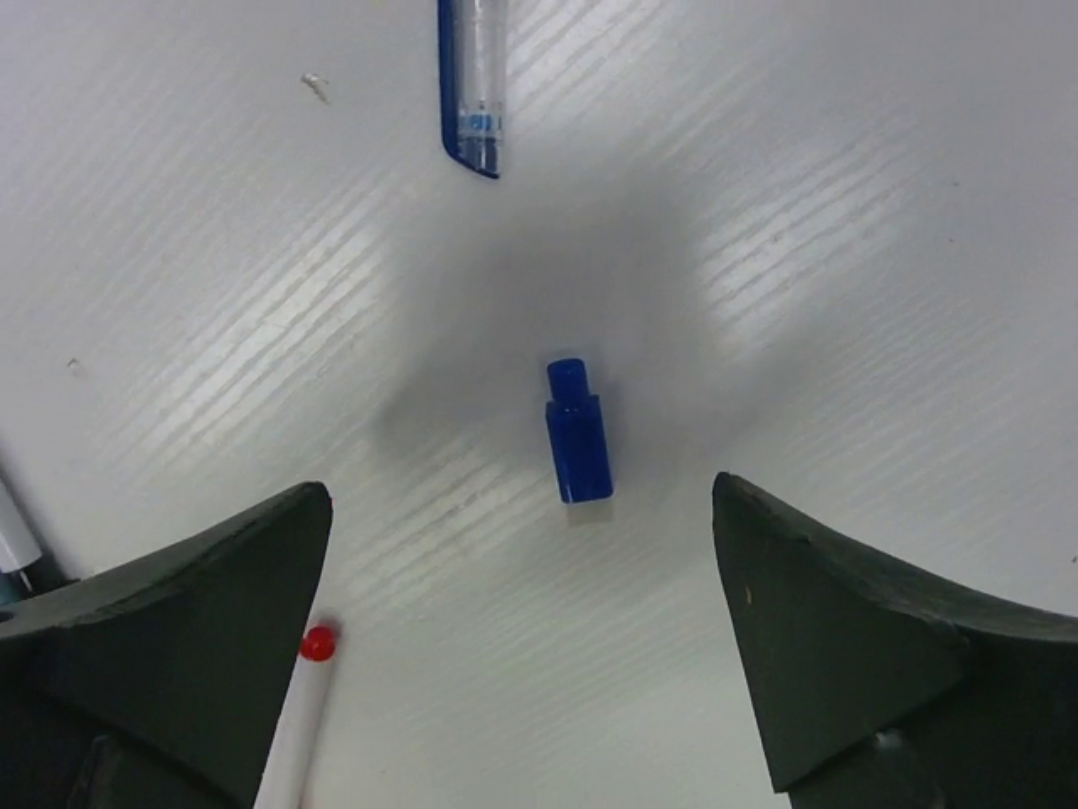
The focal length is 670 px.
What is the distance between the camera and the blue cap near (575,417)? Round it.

0.15 meters

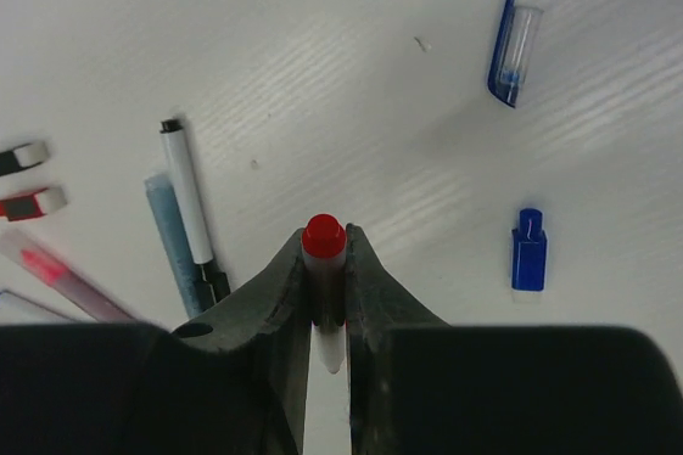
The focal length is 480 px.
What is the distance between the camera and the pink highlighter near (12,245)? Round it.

0.27 meters

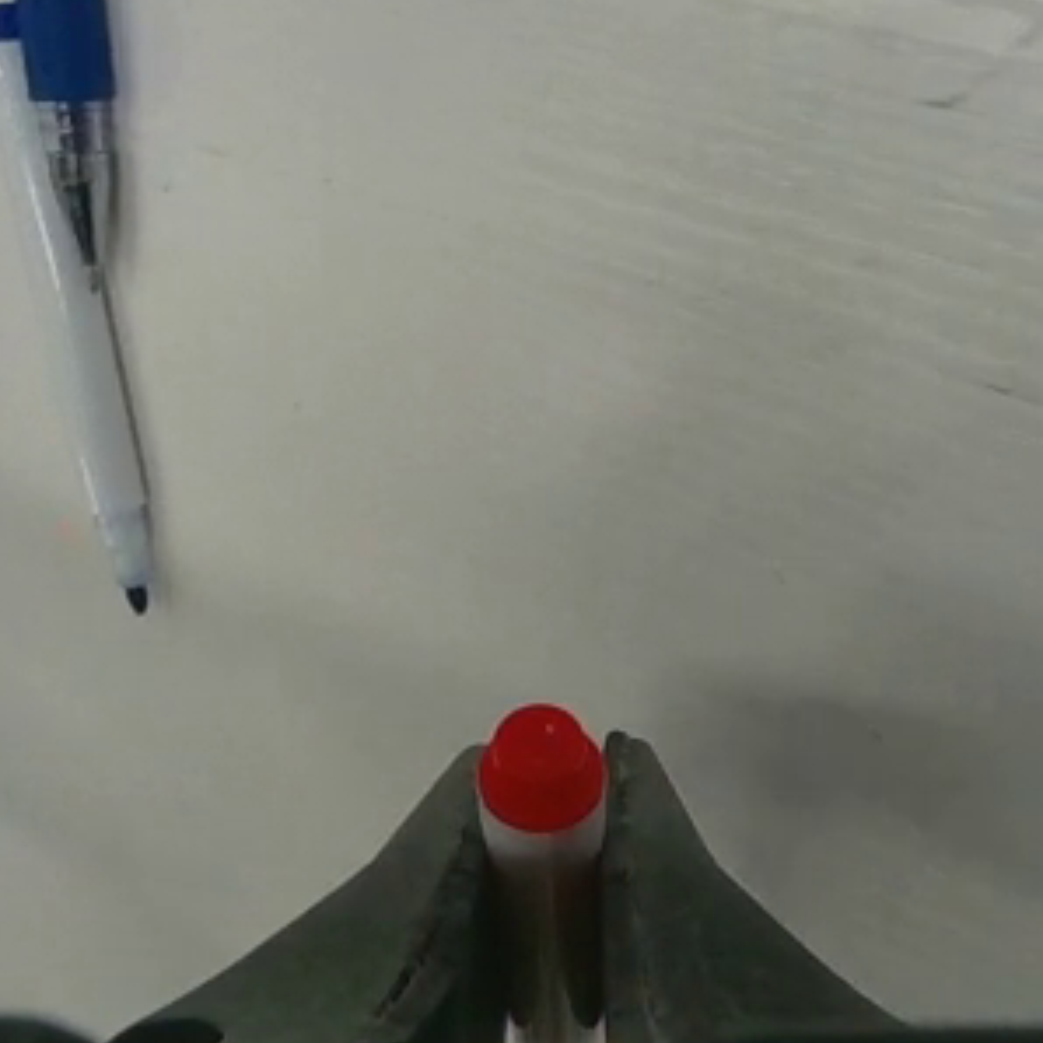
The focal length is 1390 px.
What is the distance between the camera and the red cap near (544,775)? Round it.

0.11 meters

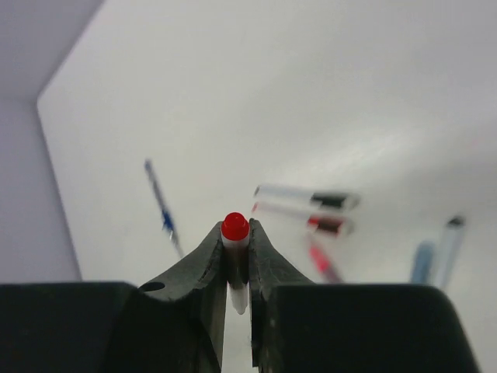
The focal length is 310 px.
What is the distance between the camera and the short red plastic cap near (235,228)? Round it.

0.12 meters

